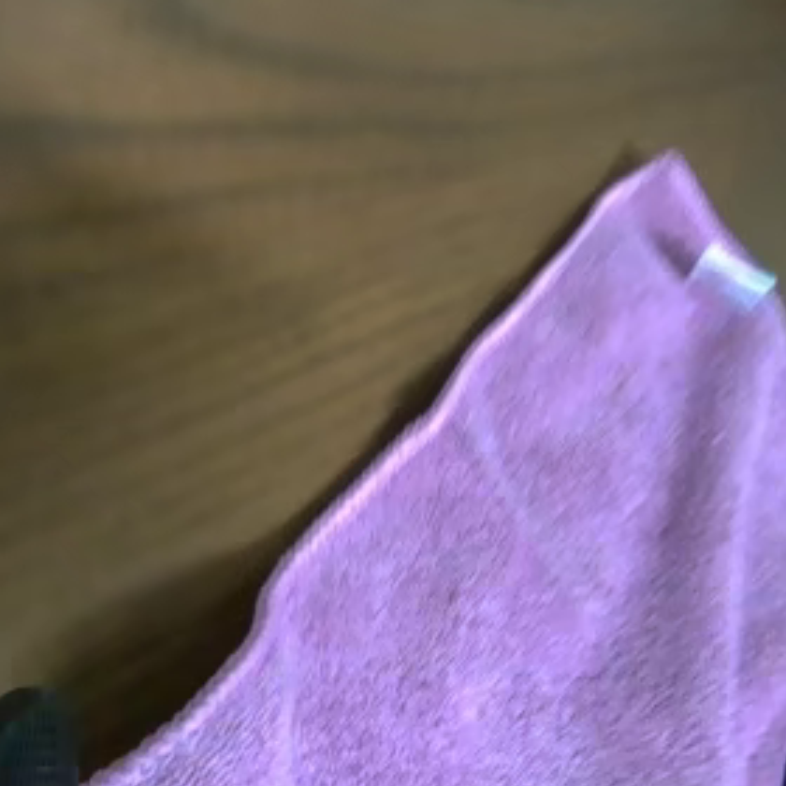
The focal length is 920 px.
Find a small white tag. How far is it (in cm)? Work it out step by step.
Pixel: (725, 268)
Edge pixels: (699, 257), (768, 296)
Size in pixels = √((768 - 699)² + (296 - 257)²) = 79 px
Physical size ≈ 2.4 cm
Depth = focal length · physical size / size in pixels = 920 · 2.4 / 79 = 27.9 cm
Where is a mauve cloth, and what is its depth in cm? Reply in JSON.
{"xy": [613, 571], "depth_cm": 22.8}
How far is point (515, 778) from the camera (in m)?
0.196
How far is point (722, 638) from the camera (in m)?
0.233
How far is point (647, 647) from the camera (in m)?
0.226
